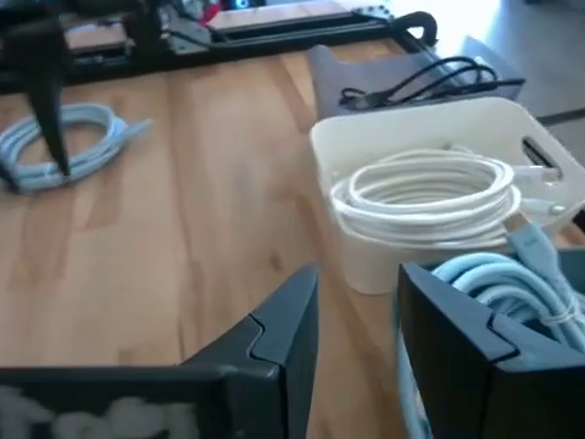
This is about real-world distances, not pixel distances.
point (12,133) to point (575,396) straight line: 0.563 m
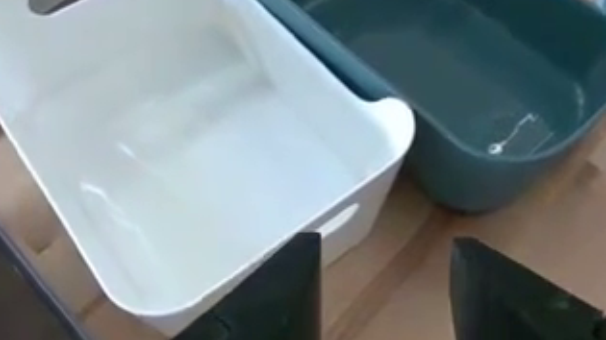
the white bin at pixel (191,148) to point (489,254) straight line: 0.266 m
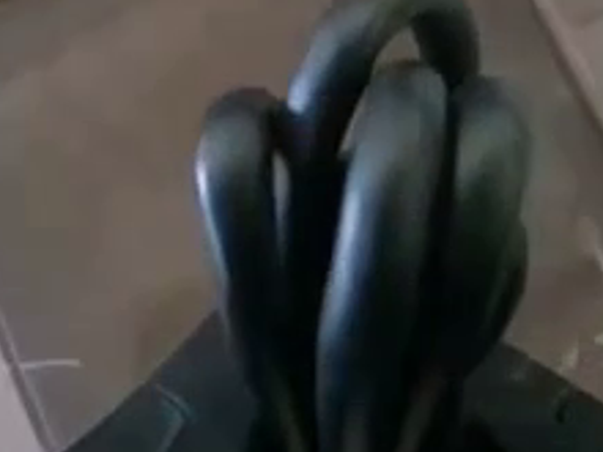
point (502,50) to point (365,434) straight line: 0.111 m
